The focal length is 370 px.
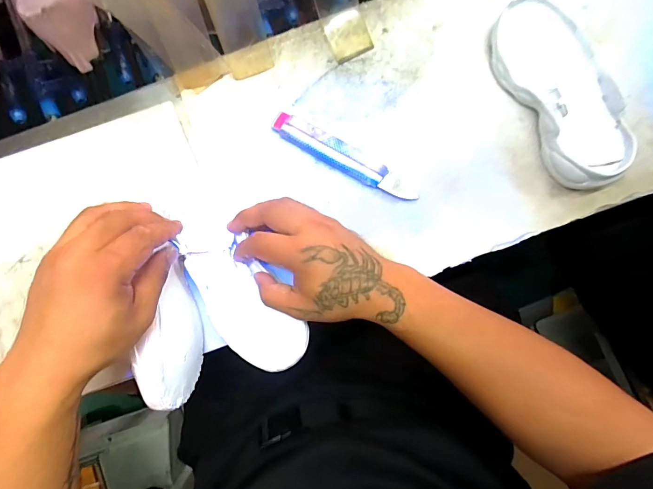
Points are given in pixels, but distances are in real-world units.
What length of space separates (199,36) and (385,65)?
19.1 cm

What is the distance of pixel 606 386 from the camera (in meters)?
0.292

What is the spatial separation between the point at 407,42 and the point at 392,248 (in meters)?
0.218

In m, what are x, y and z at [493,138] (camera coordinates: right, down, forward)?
(0.170, -0.110, 0.394)

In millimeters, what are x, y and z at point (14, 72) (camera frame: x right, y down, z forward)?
(-383, -211, 434)

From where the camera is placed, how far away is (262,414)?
1.403ft

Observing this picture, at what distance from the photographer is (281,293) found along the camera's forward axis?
332 millimetres

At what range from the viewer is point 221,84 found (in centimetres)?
39.2

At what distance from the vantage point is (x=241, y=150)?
0.395 meters

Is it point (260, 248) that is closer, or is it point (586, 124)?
point (260, 248)

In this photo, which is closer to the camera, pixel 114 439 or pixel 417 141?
pixel 417 141

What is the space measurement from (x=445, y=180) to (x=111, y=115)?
1.212 ft

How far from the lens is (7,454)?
22.2 centimetres

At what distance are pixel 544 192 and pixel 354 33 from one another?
0.258m

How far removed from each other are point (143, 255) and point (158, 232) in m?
0.023

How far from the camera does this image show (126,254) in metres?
0.252

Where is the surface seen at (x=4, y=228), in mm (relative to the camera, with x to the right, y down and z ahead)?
(-356, -18, 385)

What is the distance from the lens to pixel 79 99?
441 mm

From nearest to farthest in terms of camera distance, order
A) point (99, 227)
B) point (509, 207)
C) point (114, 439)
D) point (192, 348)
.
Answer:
1. point (99, 227)
2. point (192, 348)
3. point (509, 207)
4. point (114, 439)

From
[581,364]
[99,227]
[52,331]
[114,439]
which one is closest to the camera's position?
[52,331]

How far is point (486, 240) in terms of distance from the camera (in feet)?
1.286

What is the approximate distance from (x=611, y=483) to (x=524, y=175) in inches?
10.58

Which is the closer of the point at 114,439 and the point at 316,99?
the point at 316,99
